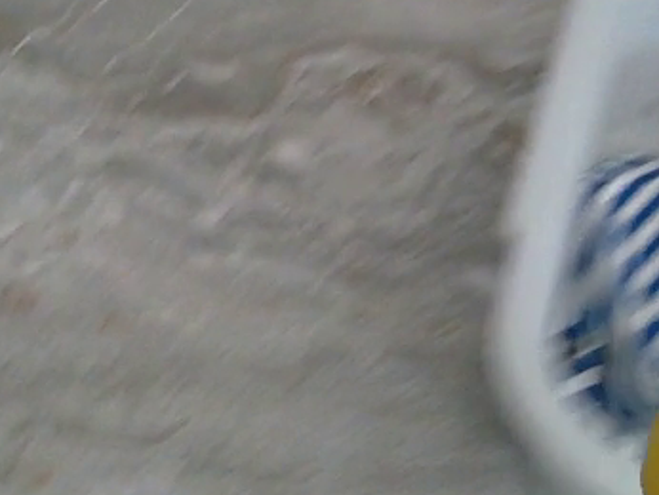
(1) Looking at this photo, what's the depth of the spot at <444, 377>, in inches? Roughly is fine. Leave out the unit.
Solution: 12
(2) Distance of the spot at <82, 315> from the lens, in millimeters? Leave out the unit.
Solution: 297
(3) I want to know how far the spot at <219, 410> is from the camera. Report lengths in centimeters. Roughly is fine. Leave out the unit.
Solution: 28
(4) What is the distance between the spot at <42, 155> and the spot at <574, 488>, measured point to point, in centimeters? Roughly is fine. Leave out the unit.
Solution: 26
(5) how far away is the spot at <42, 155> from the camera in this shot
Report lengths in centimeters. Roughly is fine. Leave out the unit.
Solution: 34
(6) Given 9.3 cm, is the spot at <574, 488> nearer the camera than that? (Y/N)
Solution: N
